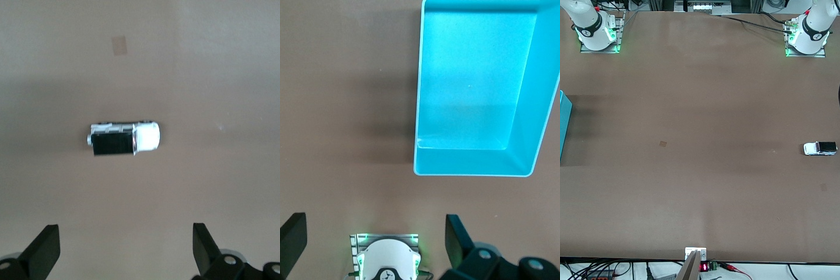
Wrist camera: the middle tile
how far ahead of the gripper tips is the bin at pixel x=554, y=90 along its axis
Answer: ~25.1cm.
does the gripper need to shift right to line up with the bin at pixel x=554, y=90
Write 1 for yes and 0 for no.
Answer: 1
